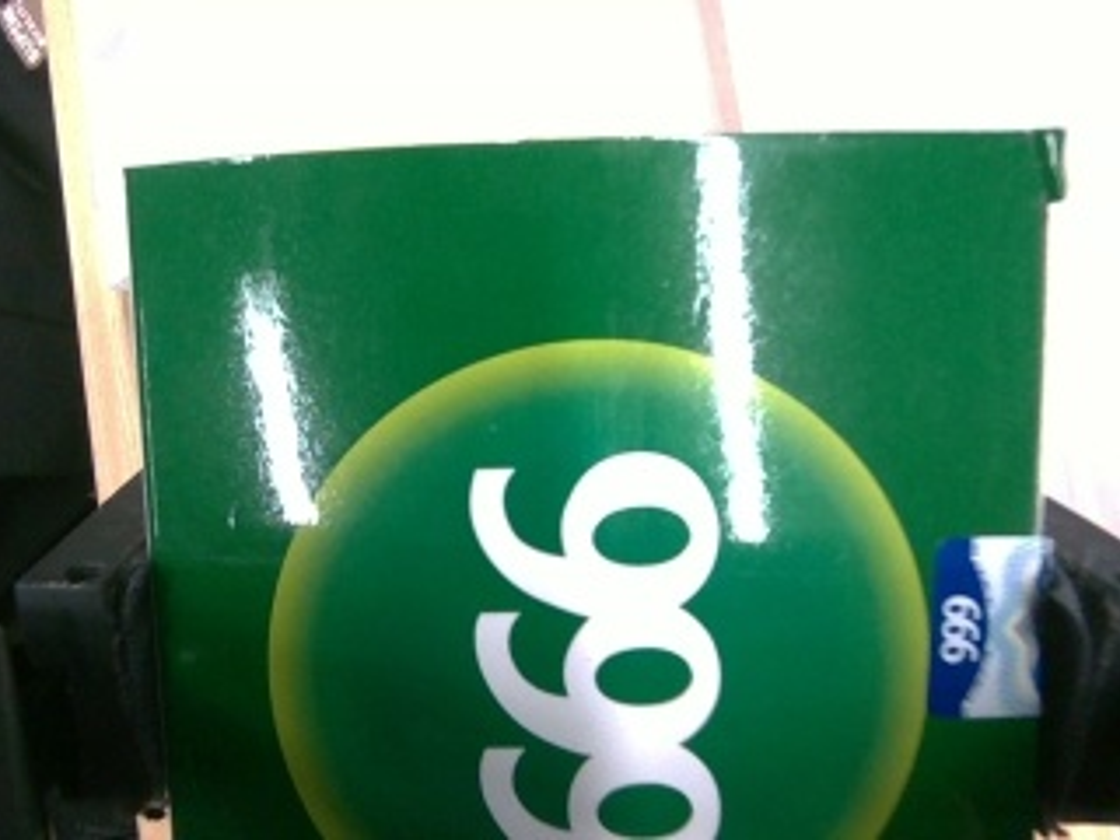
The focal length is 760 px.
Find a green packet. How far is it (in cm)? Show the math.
Location: (596, 393)
Endpoints: (148, 486), (1034, 486)
Size in pixels = 1034 - 148 = 886 px
Actual size ≈ 7.9 cm
Distance from the camera = focal length × actual size / size in pixels = 760 × 7.9 / 886 = 6.8 cm
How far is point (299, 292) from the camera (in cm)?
6.6
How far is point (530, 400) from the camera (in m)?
0.07
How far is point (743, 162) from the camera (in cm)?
6.3
